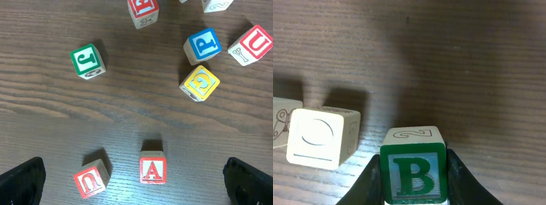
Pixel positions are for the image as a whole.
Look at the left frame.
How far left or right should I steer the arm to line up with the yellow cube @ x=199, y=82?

Right: 7.6 centimetres

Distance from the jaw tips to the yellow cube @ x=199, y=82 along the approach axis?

~12.6 centimetres

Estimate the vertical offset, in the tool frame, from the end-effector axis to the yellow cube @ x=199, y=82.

Up: 0.1 centimetres

